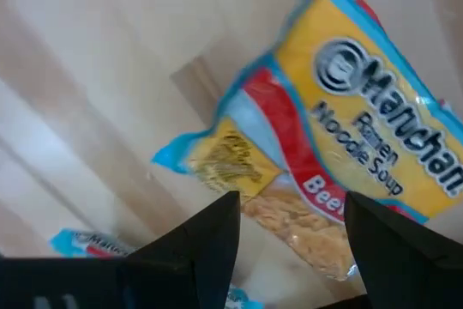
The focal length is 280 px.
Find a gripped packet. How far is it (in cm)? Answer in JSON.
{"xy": [334, 125], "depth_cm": 12.4}
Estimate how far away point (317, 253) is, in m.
0.149
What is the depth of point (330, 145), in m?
0.127
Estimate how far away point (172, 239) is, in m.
0.067
